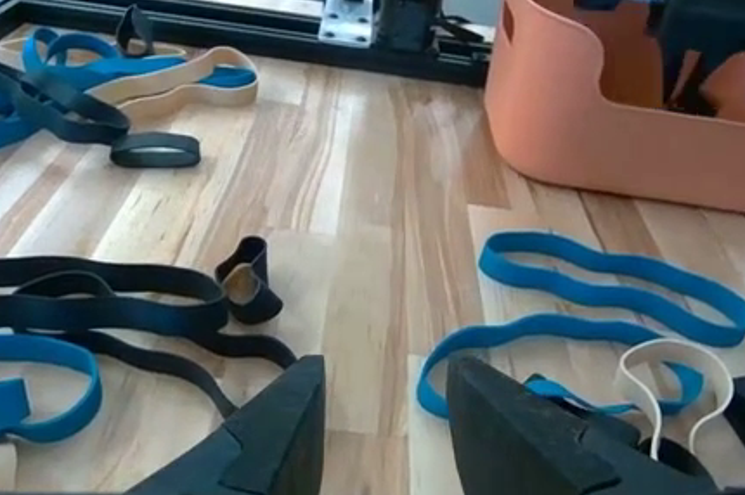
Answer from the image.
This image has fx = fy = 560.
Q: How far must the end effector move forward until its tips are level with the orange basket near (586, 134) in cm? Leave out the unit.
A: 29.8
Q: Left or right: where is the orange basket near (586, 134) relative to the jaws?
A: right
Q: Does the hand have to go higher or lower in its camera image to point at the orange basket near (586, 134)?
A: up
